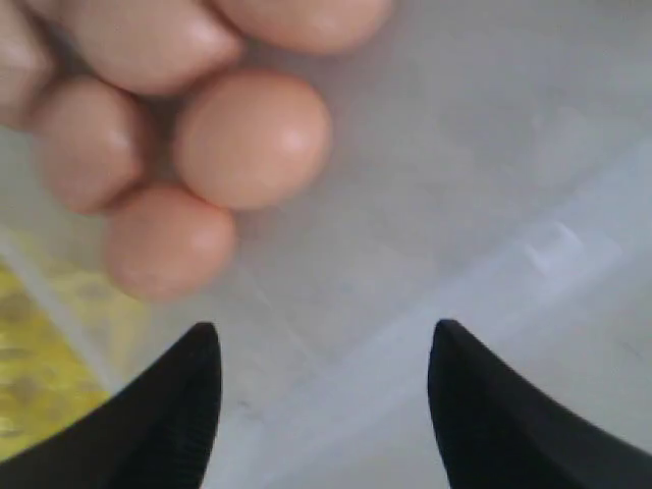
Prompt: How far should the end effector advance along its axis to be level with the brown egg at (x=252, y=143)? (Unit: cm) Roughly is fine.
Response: approximately 7 centimeters

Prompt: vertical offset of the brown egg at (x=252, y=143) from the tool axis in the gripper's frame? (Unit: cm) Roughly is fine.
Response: up by 4 centimeters

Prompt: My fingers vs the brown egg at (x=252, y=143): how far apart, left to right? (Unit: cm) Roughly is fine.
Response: left by 2 centimeters

